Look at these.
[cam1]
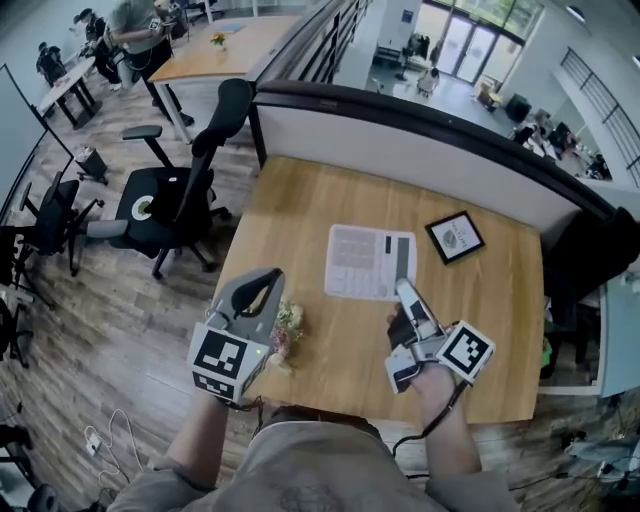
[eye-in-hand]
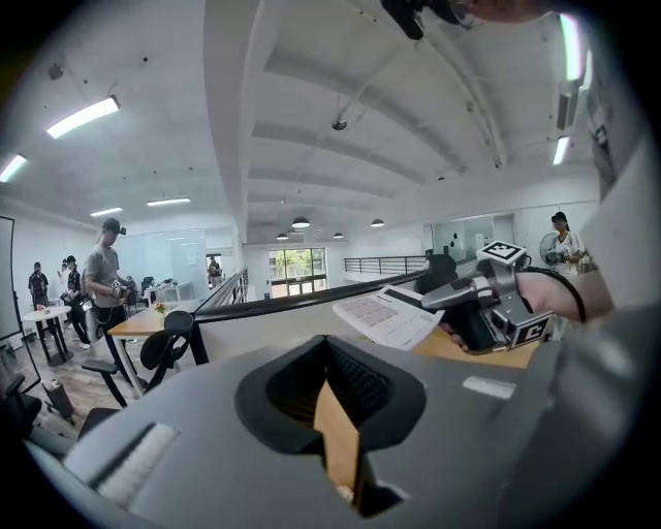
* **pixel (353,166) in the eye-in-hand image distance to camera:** 4.18 metres
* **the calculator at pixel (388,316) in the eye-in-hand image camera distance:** 0.20 metres
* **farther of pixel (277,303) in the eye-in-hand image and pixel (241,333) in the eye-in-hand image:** pixel (277,303) in the eye-in-hand image
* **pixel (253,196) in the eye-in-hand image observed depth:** 5.09 metres
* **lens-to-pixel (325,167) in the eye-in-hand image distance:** 4.16 metres
